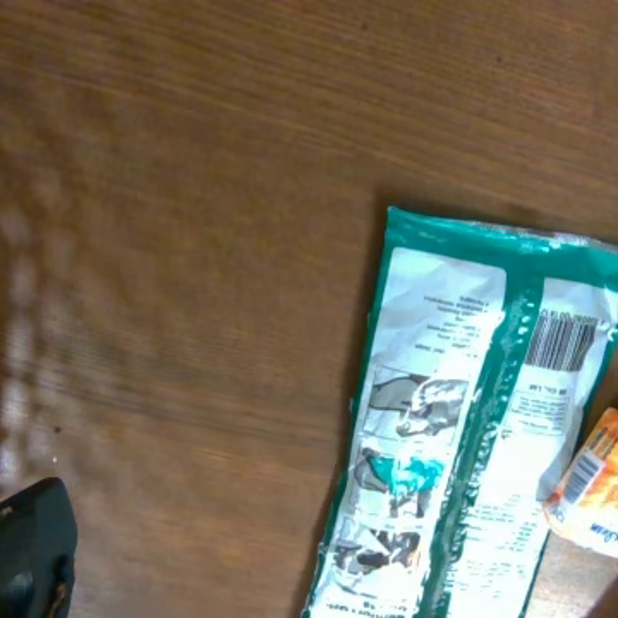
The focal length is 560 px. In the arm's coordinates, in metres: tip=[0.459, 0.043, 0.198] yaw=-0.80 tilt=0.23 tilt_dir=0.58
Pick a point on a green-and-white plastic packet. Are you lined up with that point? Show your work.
Green-and-white plastic packet: pixel (503, 301)
Where the gripper would land: (341, 288)
Error right in the image ≈ 0.082 m
Error up in the image ≈ -0.003 m
Image right, in the arm's axes = (cos(yaw), sin(yaw)) = (cos(-0.80), sin(-0.80)) = (0.697, -0.717)
Image up, in the arm's axes = (-sin(yaw), cos(yaw)) = (0.717, 0.697)
Move = error right × image right + error up × image up = 0.082 × (0.697, -0.717) + (-0.003) × (0.717, 0.697) = (0.055, -0.061) m
Target = tip + move = (0.459, 0.043) + (0.055, -0.061) = (0.514, -0.018) m
Length of the move = √(0.055² + (-0.061)²) = 0.082 m
Lined up (within 0.02 m)? 0.082 ≥ 0.02, so no
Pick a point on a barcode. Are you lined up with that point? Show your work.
Barcode: pixel (565, 332)
Where the gripper would land: (341, 288)
Error right in the image ≈ 0.117 m
Error up in the image ≈ -0.020 m
Image right, in the arm's axes = (cos(yaw), sin(yaw)) = (cos(-0.80), sin(-0.80)) = (0.697, -0.717)
Image up, in the arm's axes = (-sin(yaw), cos(yaw)) = (0.717, 0.697)
Move = error right × image right + error up × image up = 0.117 × (0.697, -0.717) + (-0.020) × (0.717, 0.697) = (0.067, -0.098) m
Target = tip + move = (0.459, 0.043) + (0.067, -0.098) = (0.526, -0.055) m
Length of the move = √(0.067² + (-0.098)²) = 0.119 m
Lined up (within 0.02 m)? 0.119 ≥ 0.02, so no
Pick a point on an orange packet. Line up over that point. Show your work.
Orange packet: pixel (610, 491)
Where the gripper would land: (341, 288)
Error right in the image ≈ 0.144 m
Error up in the image ≈ -0.107 m
Image right, in the arm's axes = (cos(yaw), sin(yaw)) = (cos(-0.80), sin(-0.80)) = (0.697, -0.717)
Image up, in the arm's axes = (-sin(yaw), cos(yaw)) = (0.717, 0.697)
Move = error right × image right + error up × image up = 0.144 × (0.697, -0.717) + (-0.107) × (0.717, 0.697) = (0.024, -0.178) m
Target = tip + move = (0.459, 0.043) + (0.024, -0.178) = (0.483, -0.135) m
Length of the move = √(0.024² + (-0.178)²) = 0.180 m
Lined up before the move (within 0.02 m)? 0.180 ≥ 0.02, so no
